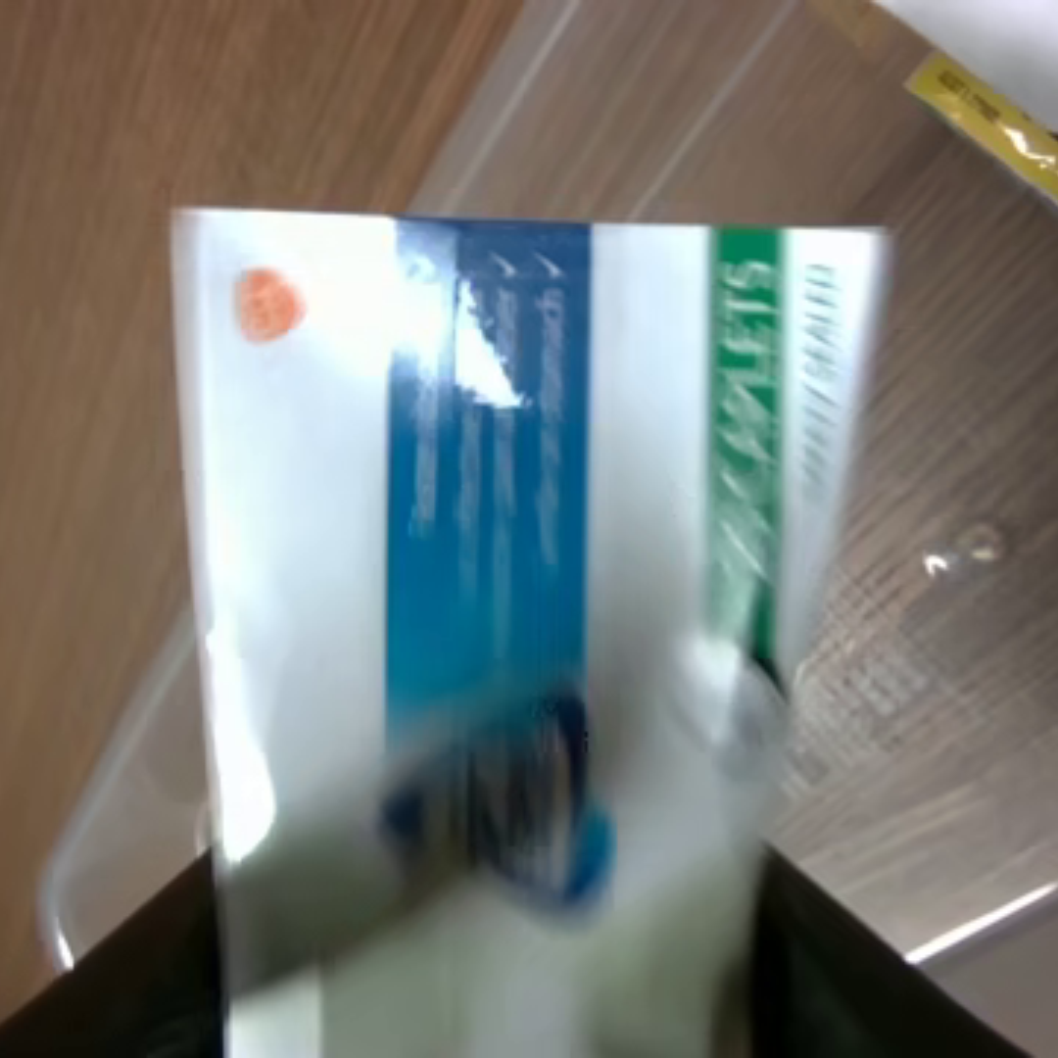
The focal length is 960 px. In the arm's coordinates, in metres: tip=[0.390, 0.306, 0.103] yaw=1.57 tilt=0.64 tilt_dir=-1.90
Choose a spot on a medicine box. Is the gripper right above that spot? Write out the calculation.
Medicine box: at (462, 589)
Spot straight below the gripper: (512, 875)
Gap right in the picture: about 0.008 m, ignoring height (the point only appears left of the landing spot because of the viewpoint)
Gap up in the picture: about 0.035 m
Picture right, in the arm's axes = (cos(yaw), sin(yaw)) = (cos(1.57), sin(1.57)) = (0.001, 1.000)
Picture up, in the arm's axes = (-sin(yaw), cos(yaw)) = (-1.000, 0.001)
Move = gap right * picture right + gap up * picture up = 0.008 * (0.001, 1.000) + 0.035 * (-1.000, 0.001) = (-0.035, 0.008) m
Target = tip + move = (0.390, 0.306) + (-0.035, 0.008) = (0.355, 0.314) m
Length of the move = sqrt((-0.035)^2 + 0.008^2) = 0.036 m
Lined up (within 0.02 m)? 0.036 >= 0.02, so no
